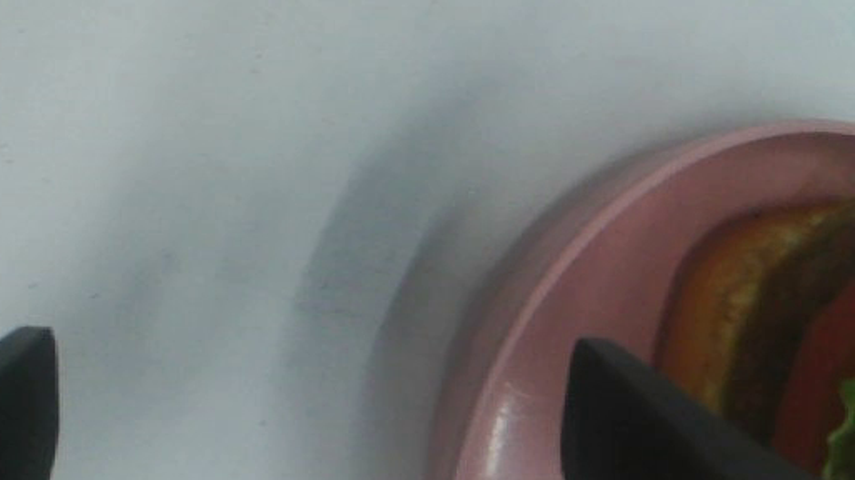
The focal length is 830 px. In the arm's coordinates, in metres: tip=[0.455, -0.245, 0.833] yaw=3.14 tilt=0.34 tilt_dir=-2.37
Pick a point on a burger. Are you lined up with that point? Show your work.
Burger: pixel (757, 344)
Where the gripper would land: (230, 265)
Gap right in the picture ≈ 0.118 m
Gap up in the picture ≈ -0.017 m
Picture right, in the arm's axes = (cos(yaw), sin(yaw)) = (cos(3.14), sin(3.14)) = (-1.000, 0.002)
Picture up, in the arm's axes = (-sin(yaw), cos(yaw)) = (-0.002, -1.000)
Move = gap right · picture right + gap up · picture up = 0.118 · (-1.000, 0.002) + (-0.017) · (-0.002, -1.000) = (-0.118, 0.017) m
Goal = tip + move = (0.455, -0.245) + (-0.118, 0.017) = (0.337, -0.228) m
Length of the move = √((-0.118)² + 0.017²) = 0.119 m
Lined up (within 0.02 m)? 0.119 ≥ 0.02, so no
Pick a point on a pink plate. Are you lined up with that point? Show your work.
Pink plate: pixel (590, 272)
Where the gripper would land: (230, 265)
Gap right in the picture ≈ 0.092 m
Gap up in the picture ≈ -0.005 m
Picture right, in the arm's axes = (cos(yaw), sin(yaw)) = (cos(3.14), sin(3.14)) = (-1.000, 0.002)
Picture up, in the arm's axes = (-sin(yaw), cos(yaw)) = (-0.002, -1.000)
Move = gap right · picture right + gap up · picture up = 0.092 · (-1.000, 0.002) + (-0.005) · (-0.002, -1.000) = (-0.092, 0.005) m
Goal = tip + move = (0.455, -0.245) + (-0.092, 0.005) = (0.363, -0.240) m
Length of the move = √((-0.092)² + 0.005²) = 0.092 m
Lined up (within 0.02 m)? 0.092 ≥ 0.02, so no
